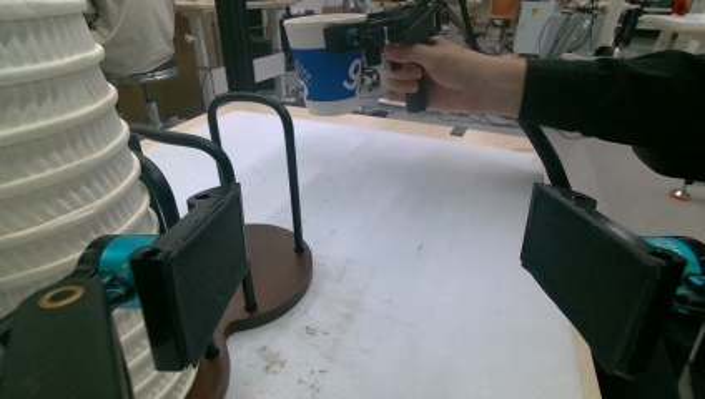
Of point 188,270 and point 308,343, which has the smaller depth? point 188,270
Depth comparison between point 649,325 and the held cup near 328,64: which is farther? the held cup near 328,64
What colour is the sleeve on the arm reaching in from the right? The sleeve is black.
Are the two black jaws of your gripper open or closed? They are open, with a wide gap between them.
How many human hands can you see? I can see one human hand.
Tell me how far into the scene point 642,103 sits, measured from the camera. 33.3 cm
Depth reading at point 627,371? 6.8 cm
